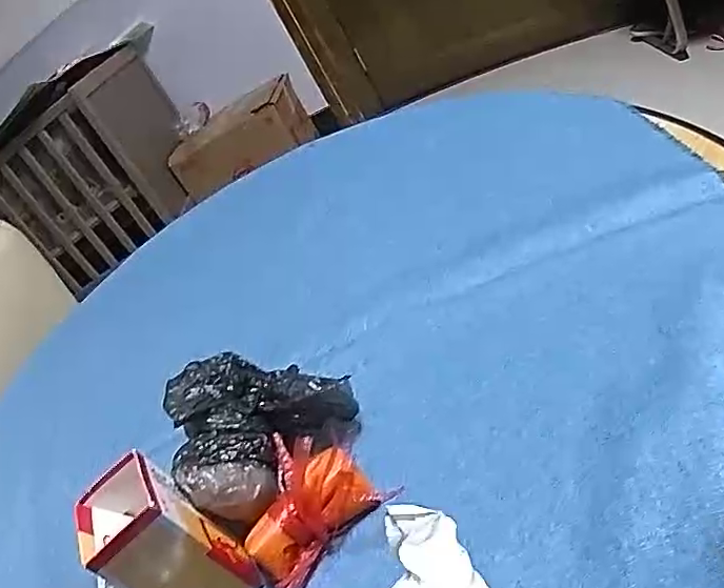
Q1. Quick one: depth of point (87, 43)? Tell me briefly.
A1. Looks like 93.8 inches.

Q2. Point (222, 492) or point (226, 216), which one's closer? Answer in a sentence.
A2. Pretty sure it's point (222, 492).

Q3. Let me know whether point (358, 136) is farther from the camera than 20 inches. Answer yes or no.
A3. yes

